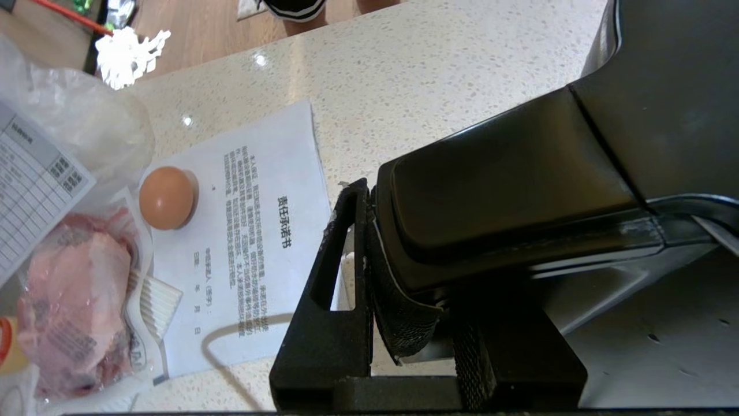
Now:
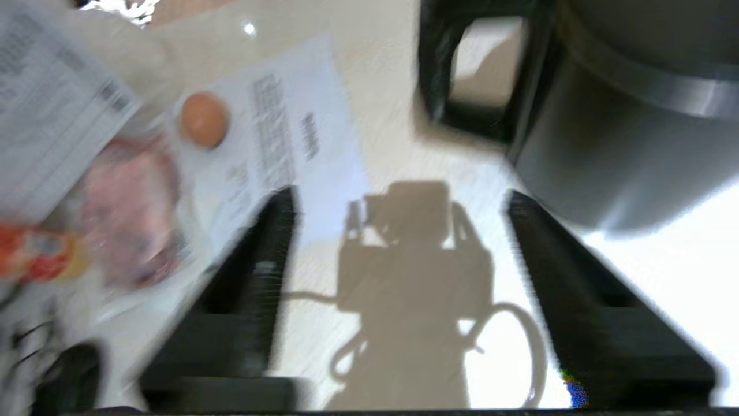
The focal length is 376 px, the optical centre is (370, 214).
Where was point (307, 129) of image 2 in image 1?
[281, 212]
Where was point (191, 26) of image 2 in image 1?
[166, 87]
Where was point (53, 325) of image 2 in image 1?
out of view
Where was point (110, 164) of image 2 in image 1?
[58, 249]
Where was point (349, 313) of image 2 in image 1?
out of view
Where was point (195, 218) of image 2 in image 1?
[152, 311]
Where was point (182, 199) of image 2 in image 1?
[137, 290]
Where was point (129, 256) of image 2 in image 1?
[65, 365]
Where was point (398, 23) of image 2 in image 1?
[387, 94]
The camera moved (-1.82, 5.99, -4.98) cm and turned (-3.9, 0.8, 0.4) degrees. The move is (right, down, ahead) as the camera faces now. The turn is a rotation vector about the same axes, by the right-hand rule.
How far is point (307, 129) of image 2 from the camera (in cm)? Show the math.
In image 1: (281, 212)
Lens distortion: small
Corrected for the turn = (281, 212) rotated by (3.9, -0.8, -0.4) degrees = (275, 187)
Shift in y = 187 - 129 = 58 px
Pixels from centre = 187 - 214 = -27 px
Depth = (focal length · move down - pixels from centre · move ahead) / shift = (376 · 5.99 - (-27) · (-4.98)) / 58 = (2252.24 - 134.46) / 58 = 2117.78 / 58 = 36.5 cm
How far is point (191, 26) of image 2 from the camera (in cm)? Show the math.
In image 1: (166, 87)
Lens distortion: small
Corrected for the turn = (166, 87) rotated by (3.9, -0.8, -0.4) degrees = (153, 58)
Shift in x = 153 - 191 = -38 px
Pixels from centre = 153 - 370 = -217 px
Depth = (focal length · move right - pixels from centre · move ahead) / shift = (376 · (-1.82) - (-217) · (-4.98)) / (-38) = (-684.32 - 1080.66) / (-38) = -1764.98 / (-38) = 46.4 cm
